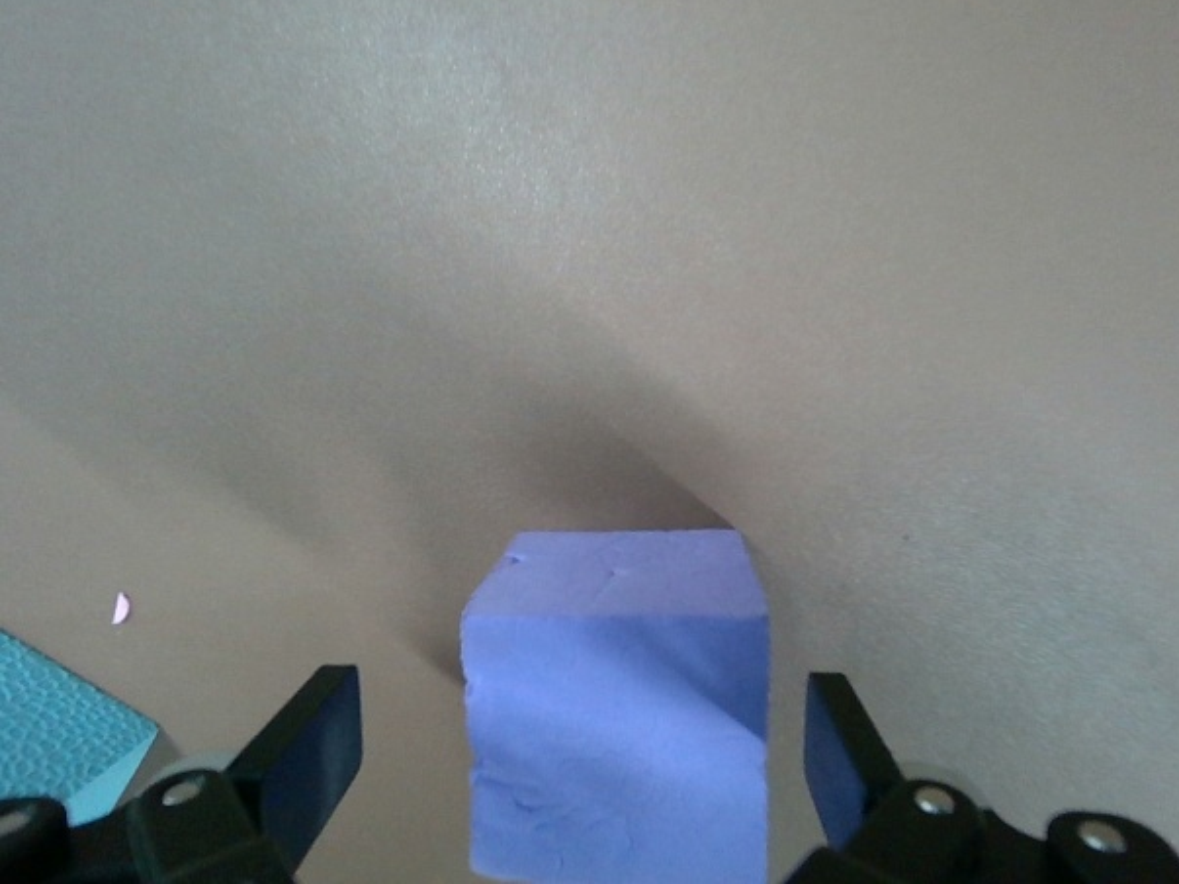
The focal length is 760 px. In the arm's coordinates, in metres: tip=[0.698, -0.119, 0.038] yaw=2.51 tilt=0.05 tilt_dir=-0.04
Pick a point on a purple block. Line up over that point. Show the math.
Purple block: pixel (616, 697)
Going straight down, the gripper lands at: (584, 709)
Offset right in the image ≈ 0.009 m
Offset up in the image ≈ 0.011 m
Image right, in the arm's axes = (cos(yaw), sin(yaw)) = (cos(2.51), sin(2.51)) = (-0.807, 0.590)
Image up, in the arm's axes = (-sin(yaw), cos(yaw)) = (-0.590, -0.807)
Move = offset right × image right + offset up × image up = 0.009 × (-0.807, 0.590) + 0.011 × (-0.590, -0.807) = (-0.014, -0.004) m
Target = tip + move = (0.698, -0.119) + (-0.014, -0.004) = (0.684, -0.123) m
Distance to move = √((-0.014)² + (-0.004)²) = 0.015 m
Lined up before the move (within 0.02 m)? 0.015 < 0.02, so yes
